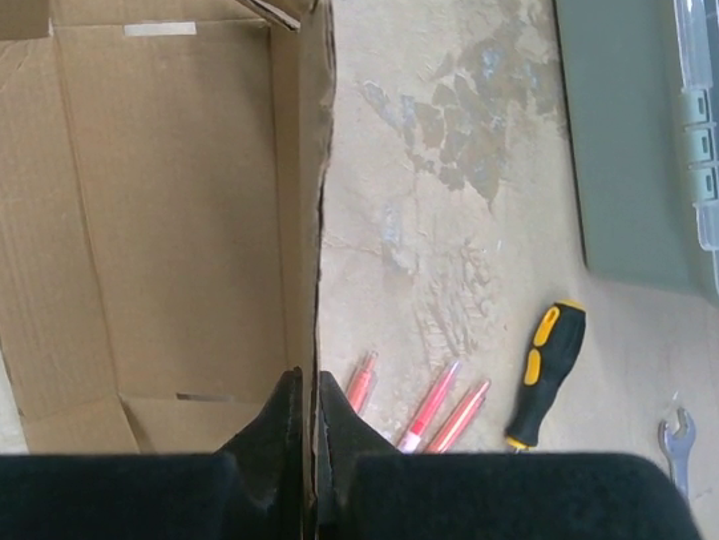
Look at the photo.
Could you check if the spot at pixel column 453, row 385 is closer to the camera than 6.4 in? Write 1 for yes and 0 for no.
0
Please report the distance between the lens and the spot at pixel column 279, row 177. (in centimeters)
Its depth is about 24.0 cm.
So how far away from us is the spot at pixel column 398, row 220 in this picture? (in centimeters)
The depth is 36.0 cm.
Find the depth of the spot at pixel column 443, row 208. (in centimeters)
Roughly 37.4 cm from the viewpoint.
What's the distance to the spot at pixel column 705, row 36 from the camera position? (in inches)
Looks like 11.9 in.
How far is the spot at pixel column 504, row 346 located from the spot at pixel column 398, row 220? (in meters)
Around 0.116 m.
